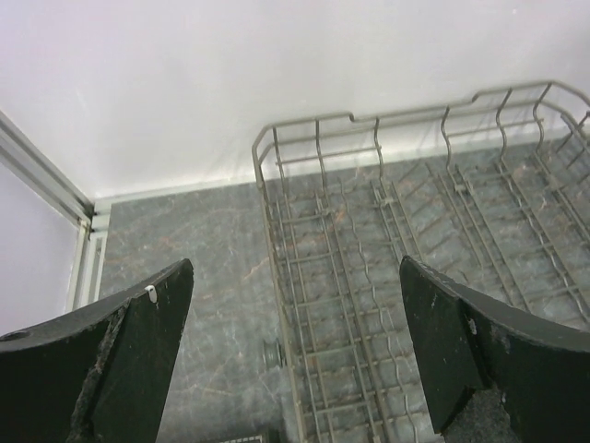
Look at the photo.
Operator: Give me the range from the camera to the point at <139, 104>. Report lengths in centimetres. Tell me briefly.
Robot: The point at <139, 104> lies at roughly 42.9cm from the camera.
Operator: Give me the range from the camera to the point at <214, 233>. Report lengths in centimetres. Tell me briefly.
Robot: The point at <214, 233> lies at roughly 50.2cm from the camera.
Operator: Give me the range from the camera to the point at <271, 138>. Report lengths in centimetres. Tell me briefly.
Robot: The point at <271, 138> lies at roughly 49.0cm from the camera.
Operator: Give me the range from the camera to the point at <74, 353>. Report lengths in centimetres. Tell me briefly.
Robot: The point at <74, 353> lies at roughly 7.2cm from the camera.
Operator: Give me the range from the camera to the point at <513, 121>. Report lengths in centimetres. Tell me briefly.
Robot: The point at <513, 121> lies at roughly 53.5cm from the camera.
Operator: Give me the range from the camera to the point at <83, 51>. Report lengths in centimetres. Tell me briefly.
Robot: The point at <83, 51> lies at roughly 36.5cm from the camera.
